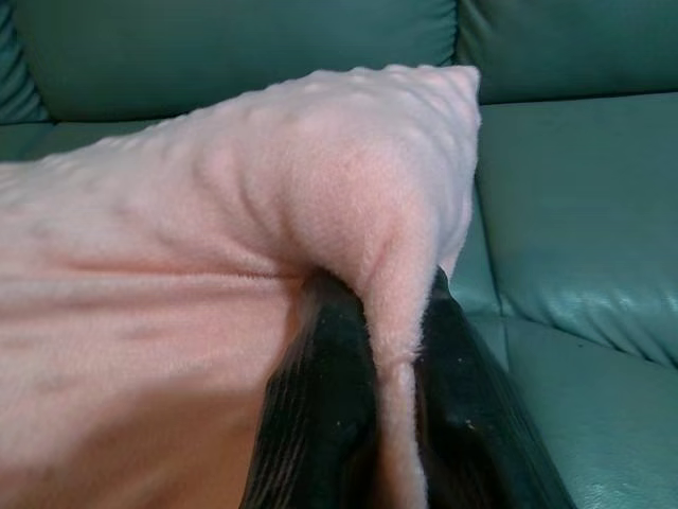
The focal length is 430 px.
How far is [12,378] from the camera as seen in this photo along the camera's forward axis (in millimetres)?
98

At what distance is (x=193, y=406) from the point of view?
9.2 centimetres

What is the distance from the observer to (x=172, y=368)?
0.321 feet

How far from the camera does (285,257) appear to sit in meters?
0.09

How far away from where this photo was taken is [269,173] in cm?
9.0

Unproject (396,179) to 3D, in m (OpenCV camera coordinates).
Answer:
(0.010, -0.012, 0.073)

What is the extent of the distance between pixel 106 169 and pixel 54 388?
0.210 feet

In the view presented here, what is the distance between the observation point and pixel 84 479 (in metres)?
0.09

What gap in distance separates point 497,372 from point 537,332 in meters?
0.32

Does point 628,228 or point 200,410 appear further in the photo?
point 628,228

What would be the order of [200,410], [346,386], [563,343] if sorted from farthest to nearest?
[563,343]
[200,410]
[346,386]

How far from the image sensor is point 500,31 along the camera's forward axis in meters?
0.46

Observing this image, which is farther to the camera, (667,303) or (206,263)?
(667,303)

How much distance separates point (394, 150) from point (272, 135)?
31mm

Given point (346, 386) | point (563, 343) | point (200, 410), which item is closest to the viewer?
point (346, 386)

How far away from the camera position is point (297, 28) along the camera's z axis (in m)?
0.47

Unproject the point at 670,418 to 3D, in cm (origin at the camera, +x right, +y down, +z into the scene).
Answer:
(23.1, 11.6, 29.5)

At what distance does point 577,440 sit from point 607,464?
0.02 m

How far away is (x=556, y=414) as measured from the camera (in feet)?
0.99

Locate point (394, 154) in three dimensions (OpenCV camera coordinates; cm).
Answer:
(1.0, -1.7, 7.6)

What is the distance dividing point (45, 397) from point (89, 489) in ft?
0.08

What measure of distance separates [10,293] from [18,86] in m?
0.60

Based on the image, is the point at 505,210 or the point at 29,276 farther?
the point at 505,210
